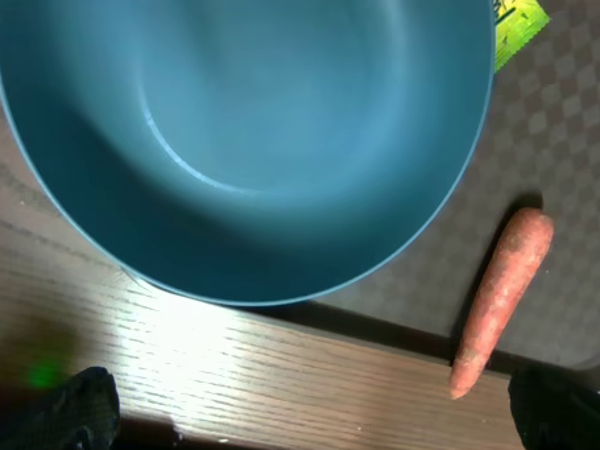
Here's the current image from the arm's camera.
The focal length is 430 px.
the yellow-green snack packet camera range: 0.23 m
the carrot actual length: 0.13 m
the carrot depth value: 0.26 m
